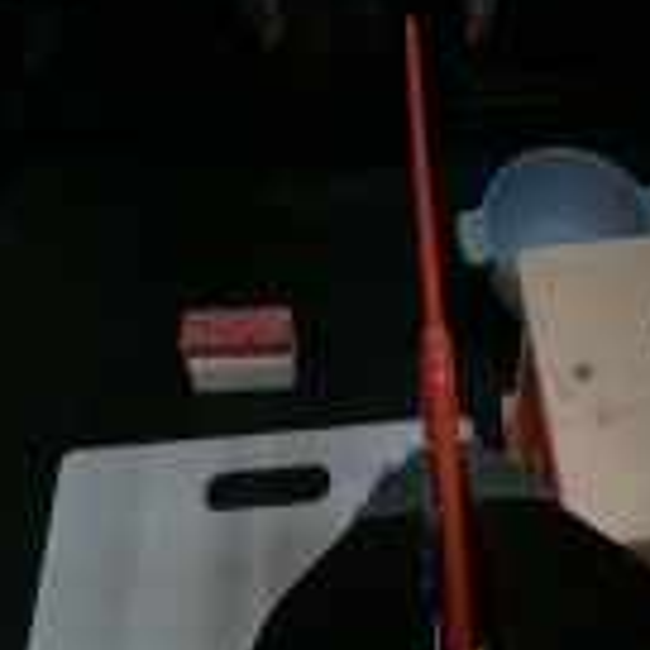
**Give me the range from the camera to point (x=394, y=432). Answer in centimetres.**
49.4 cm

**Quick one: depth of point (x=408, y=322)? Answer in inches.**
21.4 in

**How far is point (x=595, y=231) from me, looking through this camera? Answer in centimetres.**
55.9 cm

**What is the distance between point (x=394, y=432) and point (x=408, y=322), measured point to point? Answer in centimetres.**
7.6 cm

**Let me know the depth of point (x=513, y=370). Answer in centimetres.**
51.2 cm

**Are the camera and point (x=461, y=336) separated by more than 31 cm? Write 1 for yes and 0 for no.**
1

